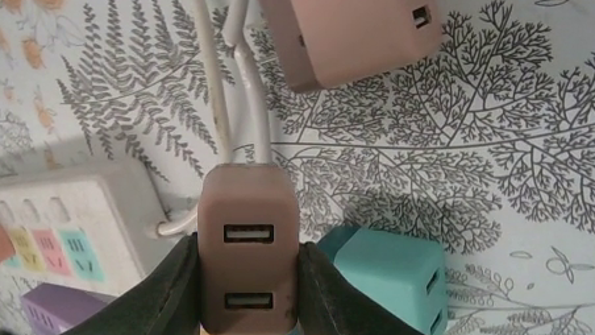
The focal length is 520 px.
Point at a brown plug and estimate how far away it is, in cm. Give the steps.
Location: (248, 219)
Edge pixels: (199, 251), (298, 251)
Span in pixels = 298 - 199 = 99 px
Real span: about 2.5 cm
Distance from the camera = focal length * real span / span in pixels = 520 * 2.5 / 99 = 13.1 cm
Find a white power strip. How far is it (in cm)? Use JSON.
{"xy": [78, 224], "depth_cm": 30.2}
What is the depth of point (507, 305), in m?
0.182
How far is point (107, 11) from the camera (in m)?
0.254
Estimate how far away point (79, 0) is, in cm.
26.4
